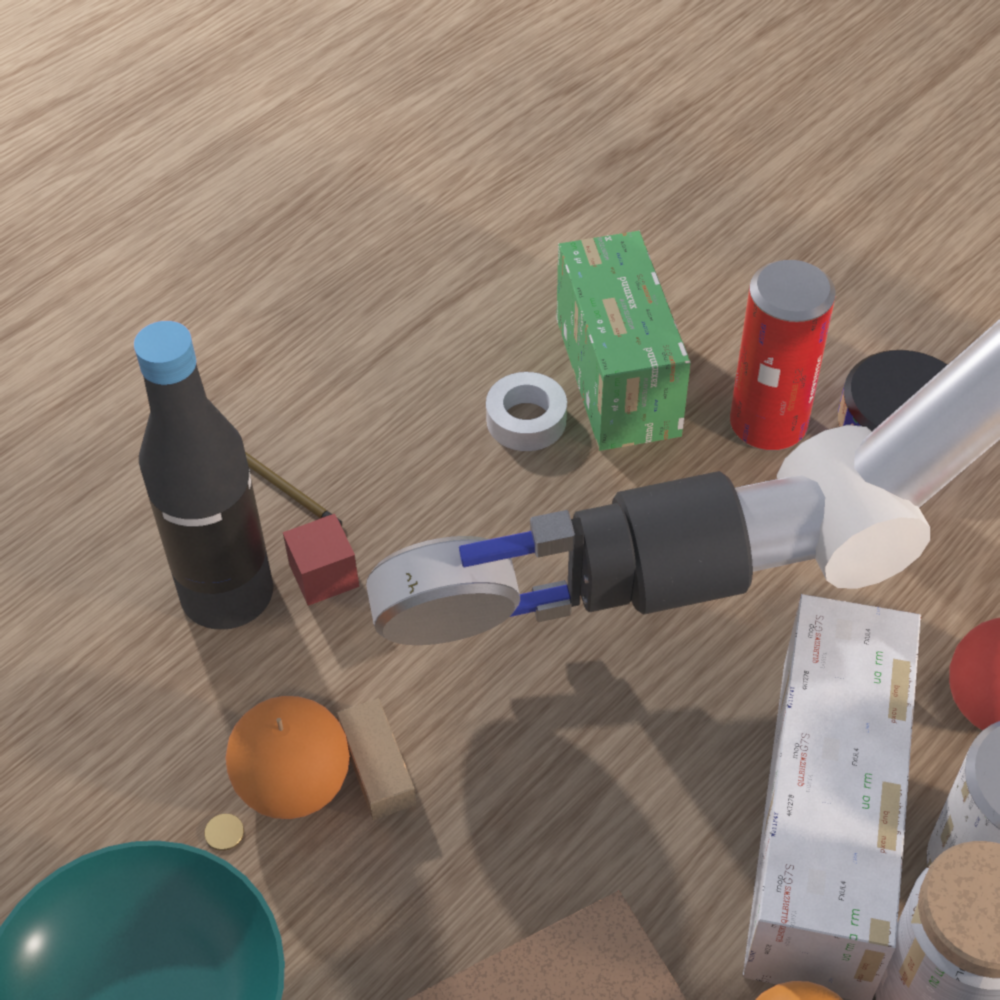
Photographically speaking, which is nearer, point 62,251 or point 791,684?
point 791,684

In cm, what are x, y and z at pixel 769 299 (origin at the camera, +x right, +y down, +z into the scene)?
(16.6, -12.4, 100.5)

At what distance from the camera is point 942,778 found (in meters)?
0.95

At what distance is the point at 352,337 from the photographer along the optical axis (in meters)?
1.17

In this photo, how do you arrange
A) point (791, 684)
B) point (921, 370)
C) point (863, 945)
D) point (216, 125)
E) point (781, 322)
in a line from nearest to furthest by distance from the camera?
point (863, 945), point (791, 684), point (781, 322), point (921, 370), point (216, 125)

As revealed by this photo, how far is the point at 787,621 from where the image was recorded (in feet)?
3.35

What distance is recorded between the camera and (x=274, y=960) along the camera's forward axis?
856 mm

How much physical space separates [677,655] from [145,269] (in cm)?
50.7

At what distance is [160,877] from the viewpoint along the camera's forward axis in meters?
0.90

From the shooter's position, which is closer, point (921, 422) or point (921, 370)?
point (921, 422)

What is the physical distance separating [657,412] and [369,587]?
26.2 centimetres

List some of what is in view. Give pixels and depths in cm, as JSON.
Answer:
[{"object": "cube", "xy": [321, 559], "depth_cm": 101.1}]

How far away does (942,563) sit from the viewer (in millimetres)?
1046

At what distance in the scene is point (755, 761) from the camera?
0.96m

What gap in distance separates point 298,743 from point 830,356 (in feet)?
1.61

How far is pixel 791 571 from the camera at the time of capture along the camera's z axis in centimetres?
104.4

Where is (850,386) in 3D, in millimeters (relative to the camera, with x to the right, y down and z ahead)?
(235, -76, 1093)

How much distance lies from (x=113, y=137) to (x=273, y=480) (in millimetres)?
392
